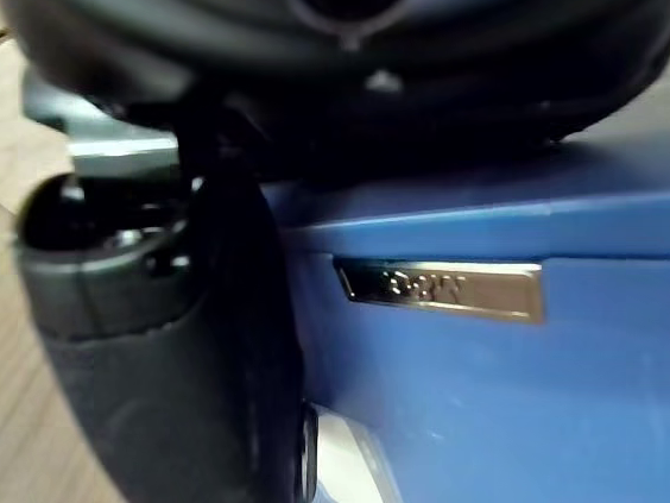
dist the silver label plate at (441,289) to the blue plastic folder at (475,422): 3.7 centimeters
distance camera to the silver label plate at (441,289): 6.6 centimeters
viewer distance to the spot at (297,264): 7.8 centimeters
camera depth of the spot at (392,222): 6.5 centimeters
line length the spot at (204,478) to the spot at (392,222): 5.6 centimeters
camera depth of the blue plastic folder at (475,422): 8.1 centimeters
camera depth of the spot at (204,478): 6.1 centimeters
